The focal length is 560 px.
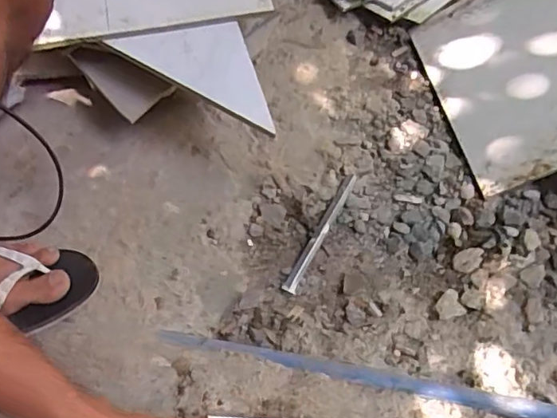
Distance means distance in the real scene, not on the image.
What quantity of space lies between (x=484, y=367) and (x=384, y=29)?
1.657 feet

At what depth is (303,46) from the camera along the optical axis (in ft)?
2.785

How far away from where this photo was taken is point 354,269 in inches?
26.97

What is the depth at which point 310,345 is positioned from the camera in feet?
2.024

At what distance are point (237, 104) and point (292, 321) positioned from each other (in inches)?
9.82

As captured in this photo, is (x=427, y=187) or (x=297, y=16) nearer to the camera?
(x=427, y=187)

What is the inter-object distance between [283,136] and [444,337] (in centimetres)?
32.1

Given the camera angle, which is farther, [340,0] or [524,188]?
[340,0]

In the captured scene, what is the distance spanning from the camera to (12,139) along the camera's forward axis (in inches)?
29.62

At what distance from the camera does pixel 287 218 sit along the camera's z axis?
0.707 metres

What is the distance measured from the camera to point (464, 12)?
0.845 meters

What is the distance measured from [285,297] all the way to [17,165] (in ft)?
1.279

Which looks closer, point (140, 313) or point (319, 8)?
point (140, 313)

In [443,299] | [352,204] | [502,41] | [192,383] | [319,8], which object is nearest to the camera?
[192,383]

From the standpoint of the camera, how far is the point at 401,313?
649 millimetres

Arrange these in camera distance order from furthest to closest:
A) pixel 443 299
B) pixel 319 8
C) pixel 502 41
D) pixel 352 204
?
pixel 319 8
pixel 502 41
pixel 352 204
pixel 443 299

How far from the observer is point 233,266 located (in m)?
0.668

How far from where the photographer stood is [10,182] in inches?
27.37

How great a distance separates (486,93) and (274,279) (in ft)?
1.240

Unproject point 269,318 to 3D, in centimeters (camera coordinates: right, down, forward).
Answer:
(-1.1, 12.6, 64.2)

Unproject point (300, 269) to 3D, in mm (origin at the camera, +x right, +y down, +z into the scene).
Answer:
(25, 73, 677)

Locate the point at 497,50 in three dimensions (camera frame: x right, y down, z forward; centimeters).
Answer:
(28.6, -20.7, 79.6)

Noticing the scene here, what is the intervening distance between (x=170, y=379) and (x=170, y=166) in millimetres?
281
